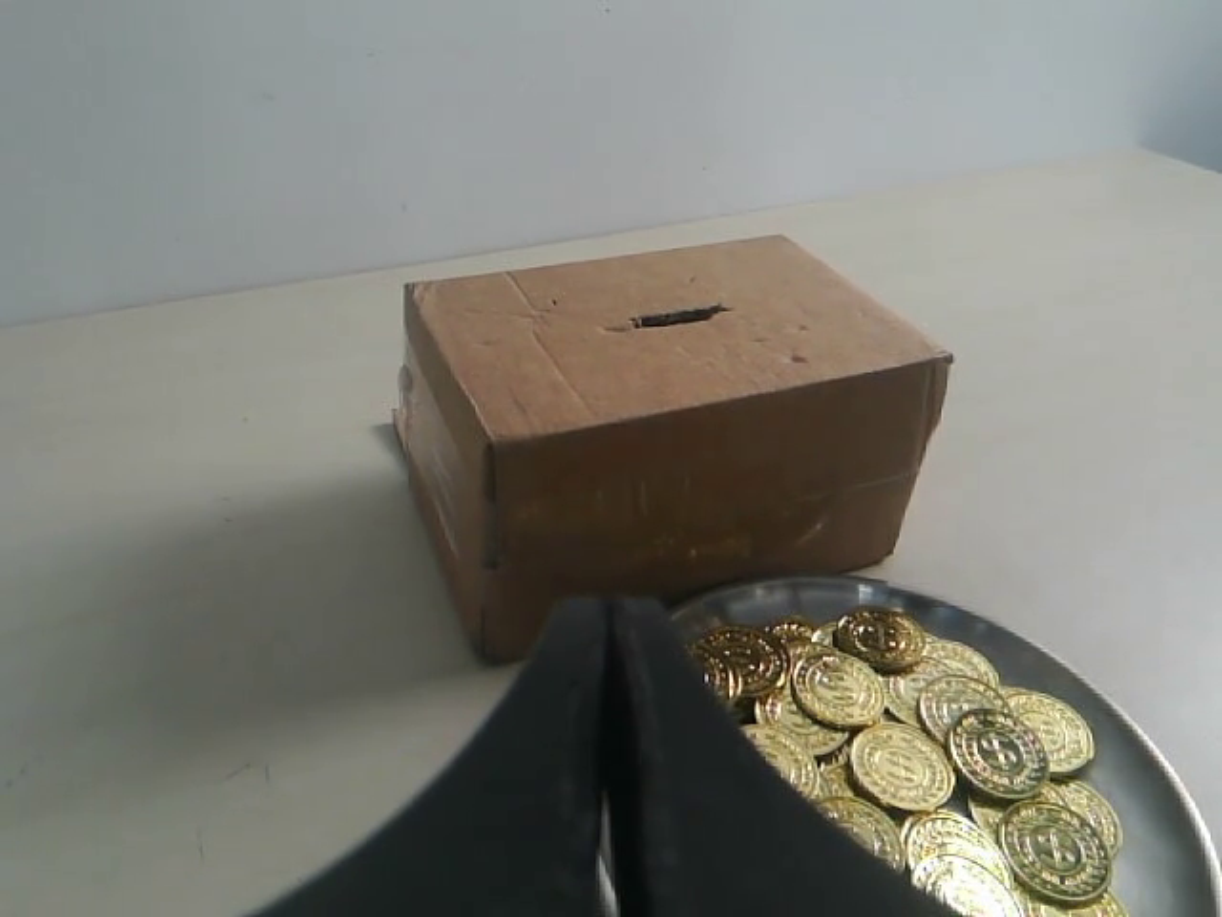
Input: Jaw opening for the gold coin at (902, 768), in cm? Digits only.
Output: 3.4
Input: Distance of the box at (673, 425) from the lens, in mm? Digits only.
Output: 335
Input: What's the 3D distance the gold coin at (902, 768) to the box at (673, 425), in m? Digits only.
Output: 0.141
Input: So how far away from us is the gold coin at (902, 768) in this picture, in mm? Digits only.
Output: 324
